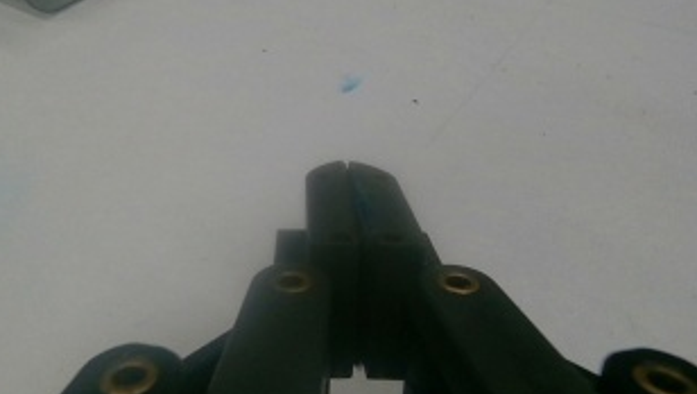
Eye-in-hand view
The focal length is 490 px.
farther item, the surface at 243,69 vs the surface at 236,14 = The surface at 236,14.
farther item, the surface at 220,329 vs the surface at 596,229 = The surface at 596,229.
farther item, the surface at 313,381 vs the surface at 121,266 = The surface at 121,266.
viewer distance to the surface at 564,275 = 152 mm.
